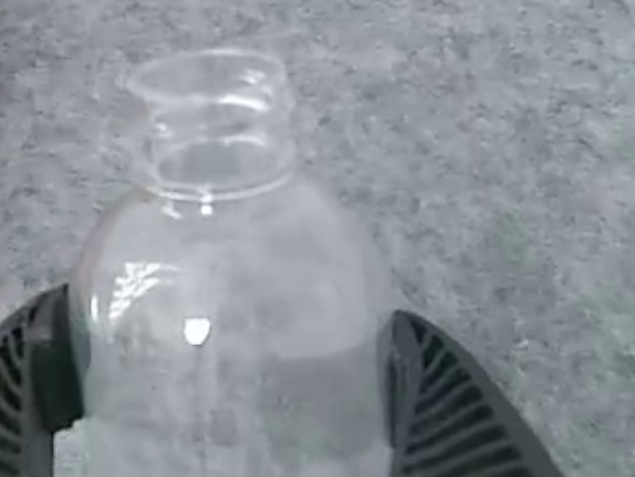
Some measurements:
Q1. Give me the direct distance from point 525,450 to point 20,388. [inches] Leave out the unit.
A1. 2.4

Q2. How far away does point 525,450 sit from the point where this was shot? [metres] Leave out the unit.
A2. 0.103

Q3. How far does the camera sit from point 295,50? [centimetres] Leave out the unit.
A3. 26.0

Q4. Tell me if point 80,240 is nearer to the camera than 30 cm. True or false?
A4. true

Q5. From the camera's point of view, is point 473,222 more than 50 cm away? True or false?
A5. false

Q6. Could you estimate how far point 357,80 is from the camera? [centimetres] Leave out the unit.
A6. 25.6

